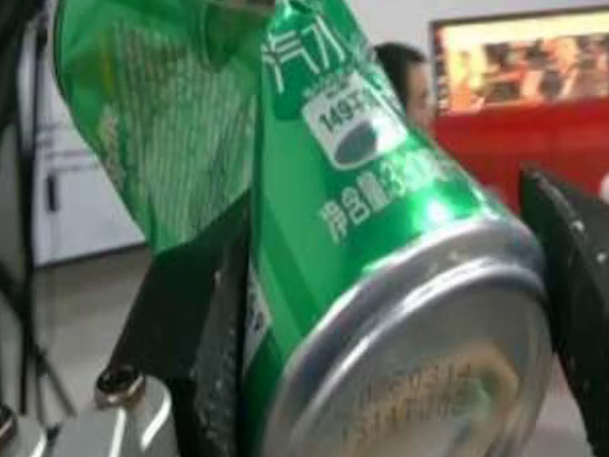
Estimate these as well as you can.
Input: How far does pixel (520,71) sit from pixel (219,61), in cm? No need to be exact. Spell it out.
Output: one hundred fifty-one centimetres
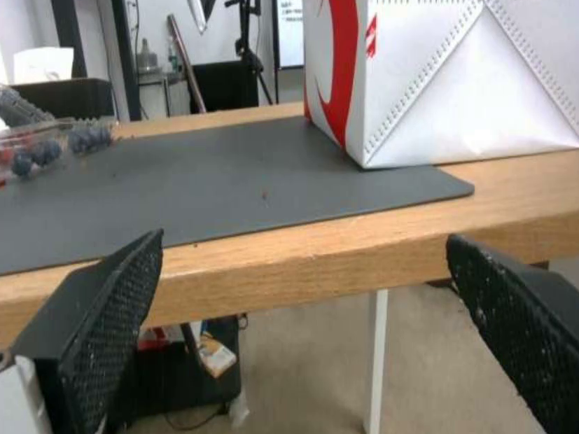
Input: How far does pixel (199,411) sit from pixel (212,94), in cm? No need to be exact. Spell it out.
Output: one hundred ninety-one centimetres
